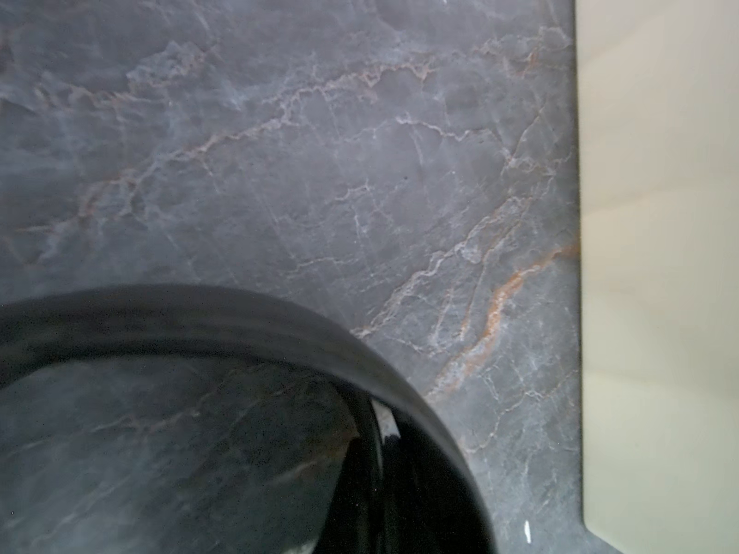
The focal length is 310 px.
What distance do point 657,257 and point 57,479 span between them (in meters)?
0.194

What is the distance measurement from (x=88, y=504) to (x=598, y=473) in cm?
18.7

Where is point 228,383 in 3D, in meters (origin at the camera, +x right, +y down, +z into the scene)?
(-0.037, 0.026, 0.083)

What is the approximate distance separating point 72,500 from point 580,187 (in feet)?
0.660

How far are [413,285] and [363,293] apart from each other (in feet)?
0.074

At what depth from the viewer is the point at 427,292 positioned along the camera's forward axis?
111 mm

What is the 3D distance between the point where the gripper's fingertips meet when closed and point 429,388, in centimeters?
2.8

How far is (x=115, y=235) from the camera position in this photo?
0.076 meters

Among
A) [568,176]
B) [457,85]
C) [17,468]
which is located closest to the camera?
[17,468]

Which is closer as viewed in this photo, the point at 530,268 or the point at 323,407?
the point at 323,407

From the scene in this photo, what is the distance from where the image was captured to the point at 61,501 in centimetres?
7.7

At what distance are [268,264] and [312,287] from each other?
12mm

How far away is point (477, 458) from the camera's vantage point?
124mm

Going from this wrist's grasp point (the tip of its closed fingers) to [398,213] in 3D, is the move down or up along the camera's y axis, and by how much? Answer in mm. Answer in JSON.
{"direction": "up", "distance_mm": 70}

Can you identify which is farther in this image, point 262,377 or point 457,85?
point 457,85

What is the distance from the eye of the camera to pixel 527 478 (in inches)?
5.38

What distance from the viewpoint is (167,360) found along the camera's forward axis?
81 millimetres

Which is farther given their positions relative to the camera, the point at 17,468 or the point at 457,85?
the point at 457,85

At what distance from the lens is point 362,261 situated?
91mm

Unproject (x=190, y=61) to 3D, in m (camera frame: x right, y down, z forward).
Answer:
(-0.039, -0.044, 0.068)

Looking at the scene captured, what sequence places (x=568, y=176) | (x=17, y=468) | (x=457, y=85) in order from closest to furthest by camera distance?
1. (x=17, y=468)
2. (x=457, y=85)
3. (x=568, y=176)

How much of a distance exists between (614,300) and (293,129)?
0.142m

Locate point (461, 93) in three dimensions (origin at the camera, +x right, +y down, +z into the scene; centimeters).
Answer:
(3.4, -6.3, 11.3)

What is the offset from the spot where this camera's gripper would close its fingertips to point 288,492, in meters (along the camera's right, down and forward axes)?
(-0.026, 0.007, -0.007)

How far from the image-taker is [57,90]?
0.070 meters

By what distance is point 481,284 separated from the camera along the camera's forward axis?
0.121 m

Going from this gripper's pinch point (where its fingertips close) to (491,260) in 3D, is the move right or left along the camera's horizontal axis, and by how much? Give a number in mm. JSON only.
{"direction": "right", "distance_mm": 45}
